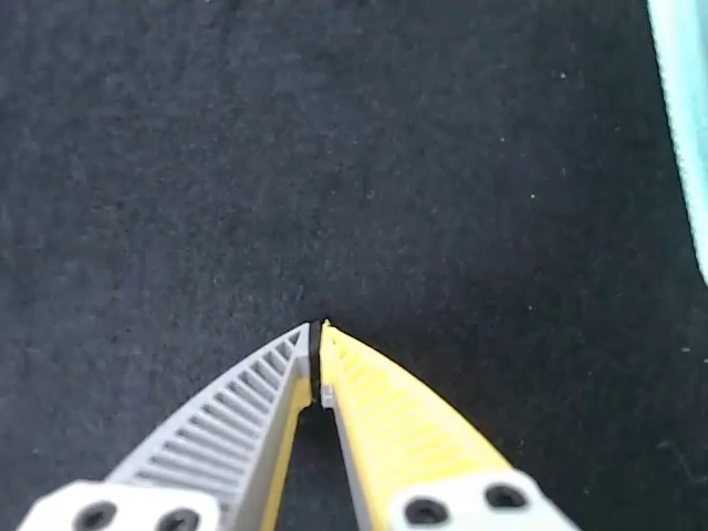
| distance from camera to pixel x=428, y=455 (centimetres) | 9.1 |
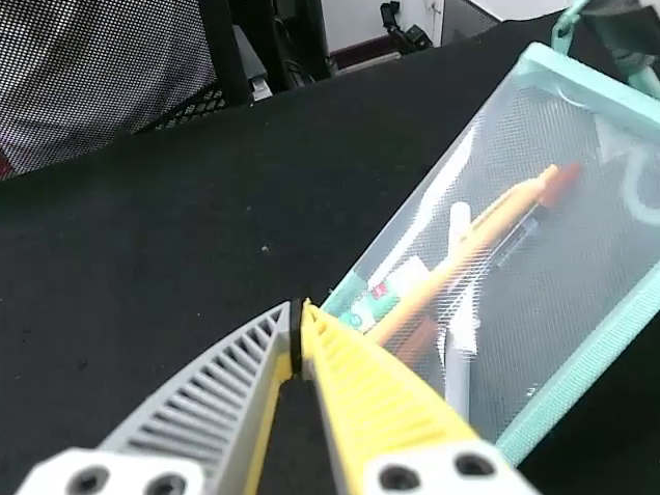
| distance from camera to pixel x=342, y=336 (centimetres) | 12.4 |
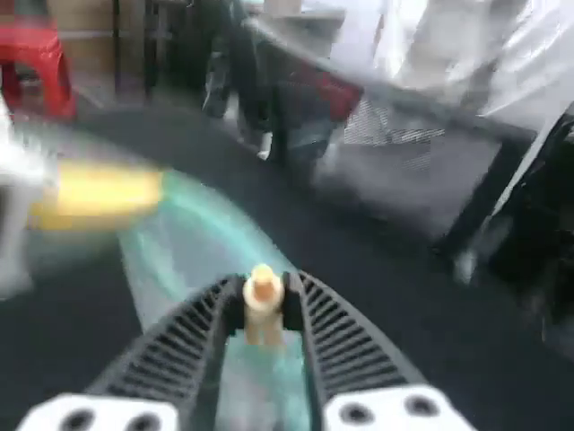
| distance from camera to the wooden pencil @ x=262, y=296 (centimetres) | 12.3 |
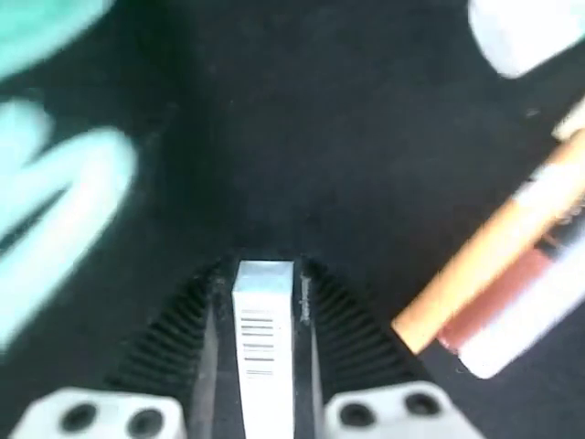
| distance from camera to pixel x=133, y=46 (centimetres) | 10.5 |
